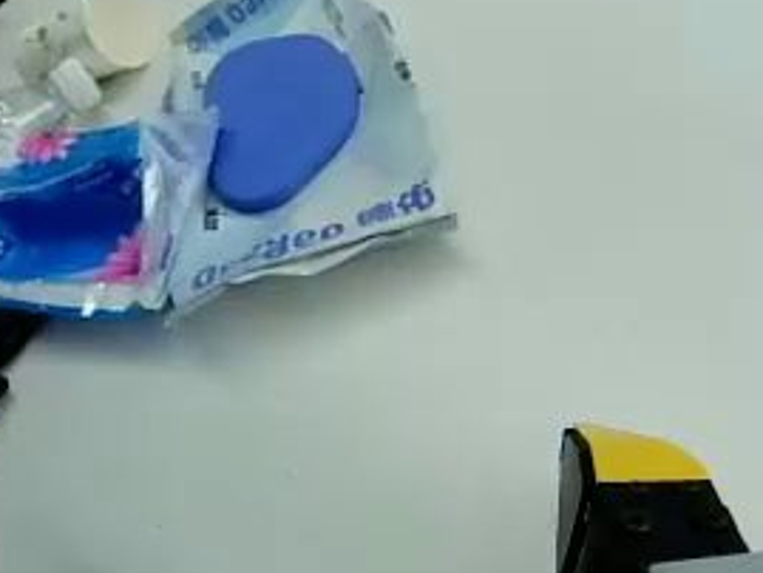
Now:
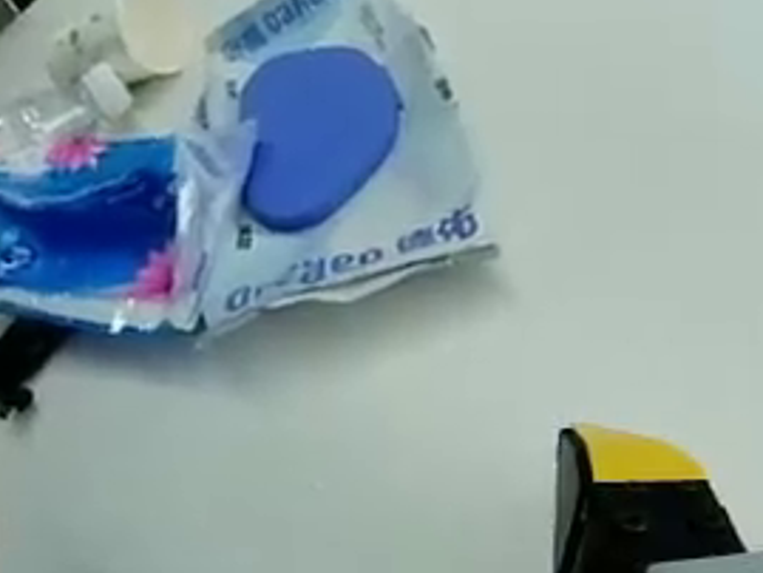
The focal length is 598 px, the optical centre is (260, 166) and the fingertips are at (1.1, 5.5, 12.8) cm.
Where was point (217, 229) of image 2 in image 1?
[184, 212]
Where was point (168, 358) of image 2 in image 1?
[139, 339]
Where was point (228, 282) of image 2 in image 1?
[194, 262]
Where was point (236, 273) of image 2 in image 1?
[203, 254]
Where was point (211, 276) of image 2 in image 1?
[178, 257]
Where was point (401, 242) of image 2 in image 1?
[361, 216]
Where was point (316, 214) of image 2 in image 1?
[279, 195]
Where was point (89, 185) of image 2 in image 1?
[57, 174]
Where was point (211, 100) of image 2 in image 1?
[177, 91]
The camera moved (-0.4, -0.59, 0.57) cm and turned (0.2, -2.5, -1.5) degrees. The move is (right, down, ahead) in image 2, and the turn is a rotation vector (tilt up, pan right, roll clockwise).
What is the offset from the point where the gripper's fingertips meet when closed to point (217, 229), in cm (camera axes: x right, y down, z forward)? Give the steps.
Match in image 1: (184, 212)
Lens distortion: small
With the camera's turn undone = (184, 212) rotated by (-0.2, 2.5, 1.5) degrees = (209, 212)
Disparity in y = 212 - 229 = -17 px
Pixels from centre = 212 - 166 = 46 px
Depth = (focal length · move down - pixels from centre · move ahead) / disparity = (598 · (-0.59) - 46 · 0.57) / (-17) = (-352.82 - 26.22) / (-17) = -379.04 / (-17) = 22.3 cm
Right of the camera = (x - centre x) · depth / focal length = (217 - 260) · 22.3 / 598 = -1.6 cm
Down from the camera = (y - centre y) · depth / focal length = (229 - 166) · 22.3 / 598 = 2.3 cm
From the fingertips = (right, down, depth) - fingertips = (-1.6, 2.3, 22.3) - (1.1, 5.5, 12.8) = (-2.7, -3.2, 9.5) cm
Would closing now pinch that exact spot? no
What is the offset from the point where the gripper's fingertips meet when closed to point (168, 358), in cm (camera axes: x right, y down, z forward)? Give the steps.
Match in image 1: (139, 339)
Lens distortion: too large to triangulate
Depth by eye ≈ 22.0 cm
Right of the camera ≈ -3.6 cm
Down from the camera ≈ 7.4 cm
From the fingertips = (right, down, depth) - fingertips = (-3.6, 7.4, 22.0) - (1.1, 5.5, 12.8) = (-4.7, 1.9, 9.2) cm
Would closing now pinch that exact spot? no
